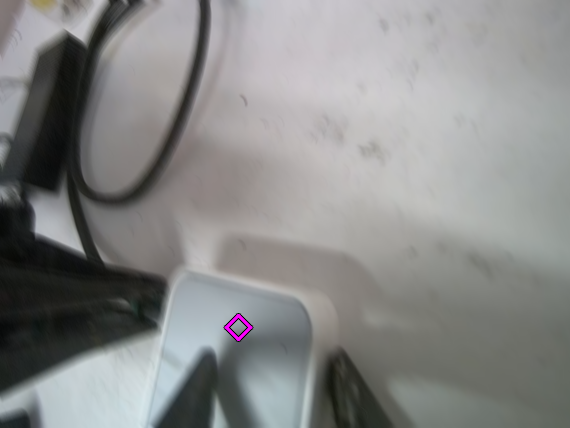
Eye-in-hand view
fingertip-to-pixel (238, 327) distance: 1.6 cm
